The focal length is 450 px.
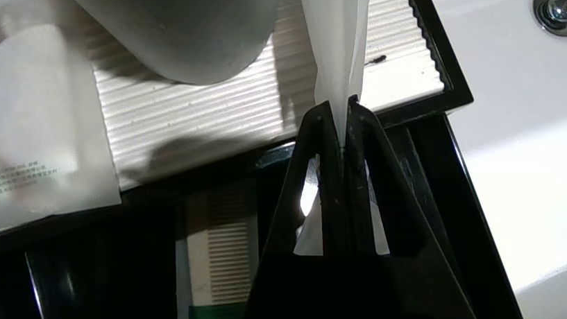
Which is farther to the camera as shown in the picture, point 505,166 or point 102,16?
point 505,166

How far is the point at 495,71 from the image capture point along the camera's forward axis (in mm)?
403

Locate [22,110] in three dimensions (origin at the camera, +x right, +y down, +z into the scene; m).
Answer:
(-0.093, -0.018, 0.162)

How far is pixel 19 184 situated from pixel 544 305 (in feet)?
1.067

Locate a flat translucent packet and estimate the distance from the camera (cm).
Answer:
(10, 114), 16.1 cm

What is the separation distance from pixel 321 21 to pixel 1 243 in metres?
0.137

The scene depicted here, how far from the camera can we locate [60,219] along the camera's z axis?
0.546 feet

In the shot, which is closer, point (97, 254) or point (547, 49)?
point (97, 254)

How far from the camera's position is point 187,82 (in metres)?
0.172

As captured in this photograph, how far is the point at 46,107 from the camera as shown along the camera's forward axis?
0.165 metres

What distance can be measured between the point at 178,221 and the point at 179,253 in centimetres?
1.5

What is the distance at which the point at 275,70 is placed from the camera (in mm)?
175

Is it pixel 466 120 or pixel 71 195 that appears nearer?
pixel 71 195

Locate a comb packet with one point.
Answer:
(218, 252)

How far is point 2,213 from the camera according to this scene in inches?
6.25

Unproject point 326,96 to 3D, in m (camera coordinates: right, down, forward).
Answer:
(0.012, -0.017, 0.123)

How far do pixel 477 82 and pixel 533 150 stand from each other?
78mm

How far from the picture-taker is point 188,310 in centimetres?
21.1

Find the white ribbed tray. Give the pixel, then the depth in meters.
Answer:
(190, 114), 0.174 meters

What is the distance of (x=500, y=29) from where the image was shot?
411 mm
